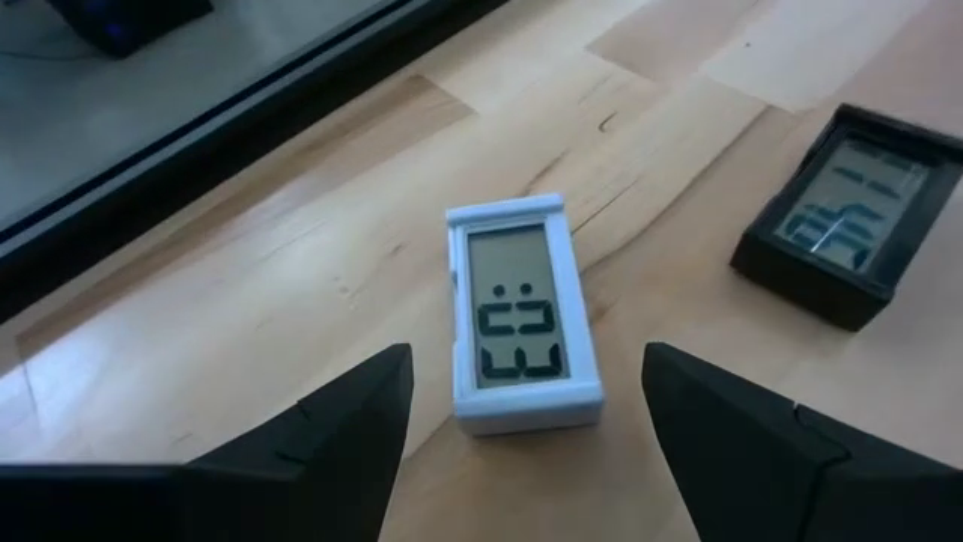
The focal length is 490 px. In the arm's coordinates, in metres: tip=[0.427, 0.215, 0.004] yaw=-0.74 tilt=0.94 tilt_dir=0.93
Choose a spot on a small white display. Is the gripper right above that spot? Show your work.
Small white display: pixel (527, 383)
Going straight down, the gripper lands at: (533, 375)
Gap right in the image ~ -0.001 m
Gap up in the image ~ -0.001 m
Image right, in the arm's axes = (cos(yaw), sin(yaw)) = (cos(-0.74), sin(-0.74)) = (0.738, -0.674)
Image up, in the arm's axes = (-sin(yaw), cos(yaw)) = (0.674, 0.738)
Move = gap right * image right + gap up * image up = -0.001 * (0.738, -0.674) + (-0.001) * (0.674, 0.738) = (-0.001, 0.000) m
Goal = tip + move = (0.427, 0.215) + (-0.001, 0.000) = (0.426, 0.215) m
Distance to move = sqrt((-0.001)**2 + 0.000**2) = 0.001 m
Lined up (within 0.02 m)? 0.001 < 0.02, so yes
